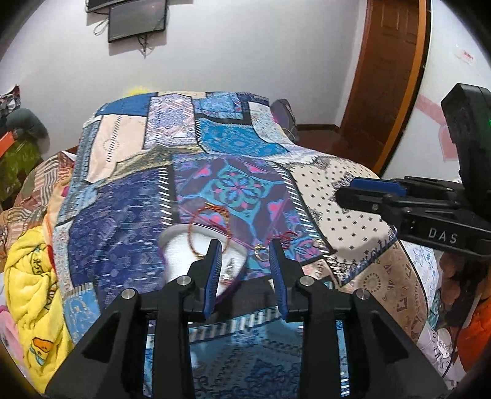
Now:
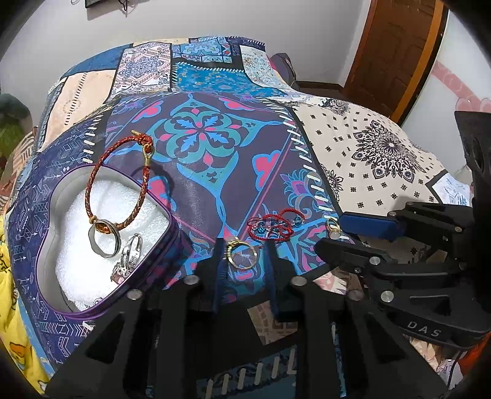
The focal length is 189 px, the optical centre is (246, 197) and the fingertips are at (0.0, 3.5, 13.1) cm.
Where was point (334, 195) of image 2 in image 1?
[316, 223]
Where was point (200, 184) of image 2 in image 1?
[241, 218]
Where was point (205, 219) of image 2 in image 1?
[245, 235]
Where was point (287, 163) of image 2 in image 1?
[286, 206]
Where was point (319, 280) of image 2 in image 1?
[304, 268]
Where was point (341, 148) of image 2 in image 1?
[321, 194]
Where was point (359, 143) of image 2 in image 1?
[334, 189]
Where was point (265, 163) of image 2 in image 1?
[275, 206]
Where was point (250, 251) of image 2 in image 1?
[268, 252]
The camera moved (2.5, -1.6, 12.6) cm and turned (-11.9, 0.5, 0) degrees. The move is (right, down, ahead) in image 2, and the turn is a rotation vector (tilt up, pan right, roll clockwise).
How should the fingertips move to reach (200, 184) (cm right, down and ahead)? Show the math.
Match in image 1: (241, 218)
Lens distortion: small
With the camera's turn undone = (241, 218) rotated by (11.9, -0.5, 0) degrees = (239, 179)
Shift in x = 239 - 200 = 39 px
Pixels from centre = 239 - 246 = -7 px
Depth = (focal length * move right - pixels from centre * move ahead) / shift = (189 * 2.5 - (-7) * 12.6) / 39 = (472.5 - (-88.2)) / 39 = 560.7 / 39 = 14.4 cm
Right of the camera = (x - centre x) * depth / focal length = (200 - 246) * 14.4 / 189 = -3.5 cm
Down from the camera = (y - centre y) * depth / focal length = (184 - 197) * 14.4 / 189 = -1.0 cm
From the fingertips = (right, down, depth) - fingertips = (-3.5, -1.0, 14.4) - (0.0, 3.5, 13.1) = (-3.5, -4.5, 1.3) cm
Between the fingers? no
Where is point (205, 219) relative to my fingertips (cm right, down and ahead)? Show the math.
Match in image 1: (245, 235)
Lens distortion: small
With the camera's turn undone = (245, 235) rotated by (11.9, -0.5, 0) degrees = (243, 195)
Shift in x = 243 - 205 = 38 px
Pixels from centre = 243 - 246 = -3 px
Depth = (focal length * move right - pixels from centre * move ahead) / shift = (189 * 2.5 - (-3) * 12.6) / 38 = (472.5 - (-37.8)) / 38 = 510.3 / 38 = 13.4 cm
Right of the camera = (x - centre x) * depth / focal length = (205 - 246) * 13.4 / 189 = -2.9 cm
Down from the camera = (y - centre y) * depth / focal length = (219 - 197) * 13.4 / 189 = 1.6 cm
From the fingertips = (right, down, depth) - fingertips = (-2.9, 1.6, 13.4) - (0.0, 3.5, 13.1) = (-2.9, -1.9, 0.3) cm
Between the fingers? maybe
